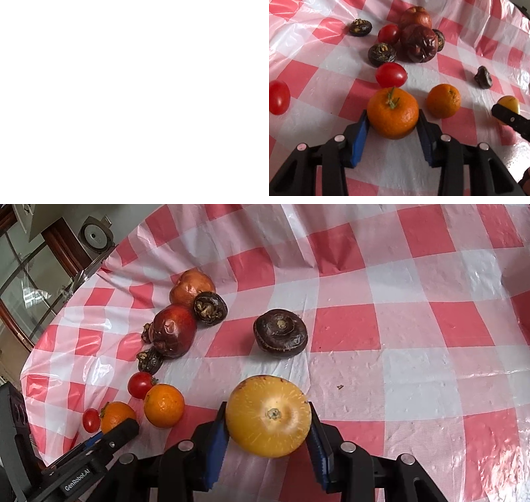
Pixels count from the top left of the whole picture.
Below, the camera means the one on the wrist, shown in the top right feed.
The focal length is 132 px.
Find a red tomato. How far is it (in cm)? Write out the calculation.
Position in the image: (391, 75)
Edges: (375, 75), (407, 74)
Apparent size = √((407 − 375)² + (75 − 74)²) = 32 px
Actual size ≈ 3.8 cm
Depth = focal length × actual size ÷ apparent size = 132 × 3.8 ÷ 32 = 15.7 cm
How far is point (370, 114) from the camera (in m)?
0.103
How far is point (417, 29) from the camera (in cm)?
17.7
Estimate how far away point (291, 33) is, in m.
0.151
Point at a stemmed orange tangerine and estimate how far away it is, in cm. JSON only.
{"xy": [392, 112], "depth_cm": 9.8}
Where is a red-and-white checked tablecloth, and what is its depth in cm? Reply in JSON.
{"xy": [297, 72], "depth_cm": 15.0}
